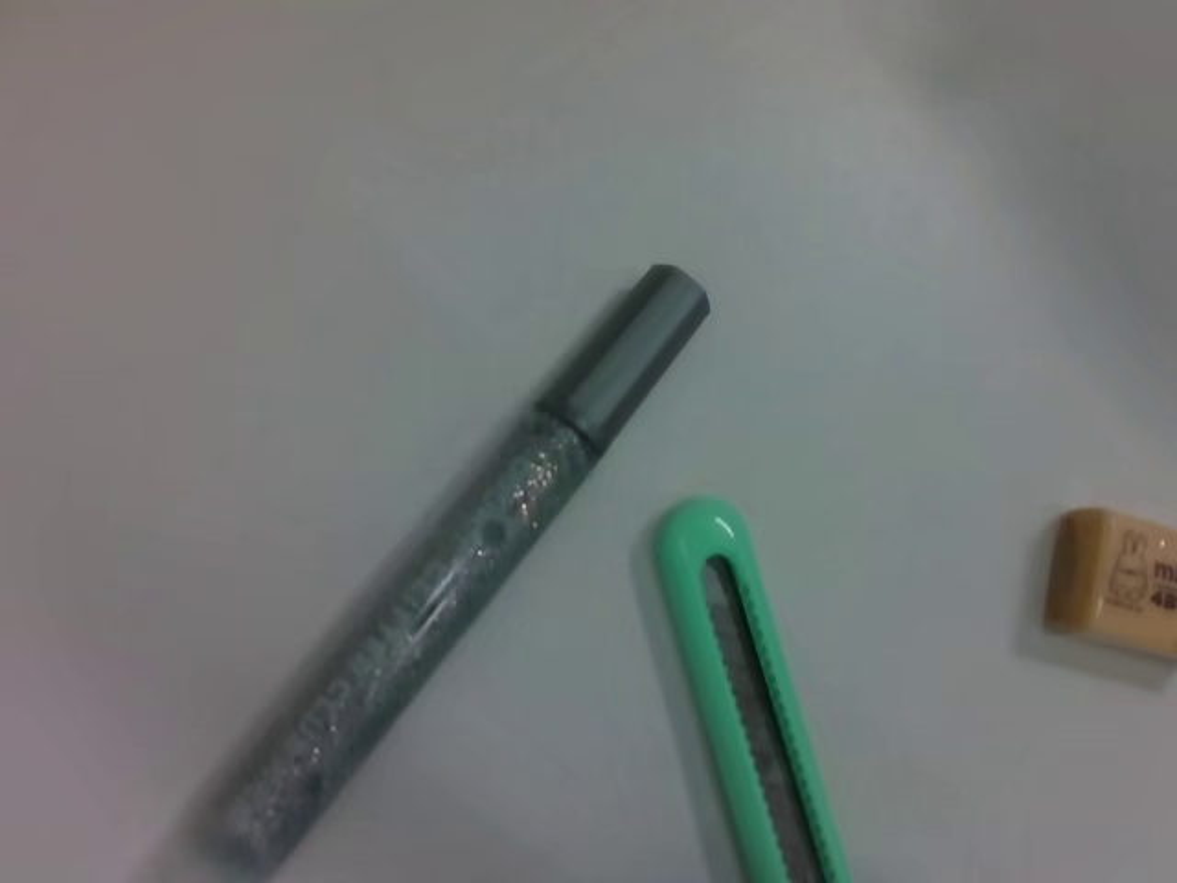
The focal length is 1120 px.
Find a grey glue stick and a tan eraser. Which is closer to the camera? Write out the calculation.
Grey glue stick: at (462, 591), depth ≈ 17.0 cm
Tan eraser: at (1115, 585), depth ≈ 20.3 cm
Compare the depths: 17.0 < 20.3
Closer to the camera: grey glue stick
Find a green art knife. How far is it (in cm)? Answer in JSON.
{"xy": [760, 699], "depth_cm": 19.0}
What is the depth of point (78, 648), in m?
0.169
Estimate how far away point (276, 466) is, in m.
0.178
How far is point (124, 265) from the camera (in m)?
0.176
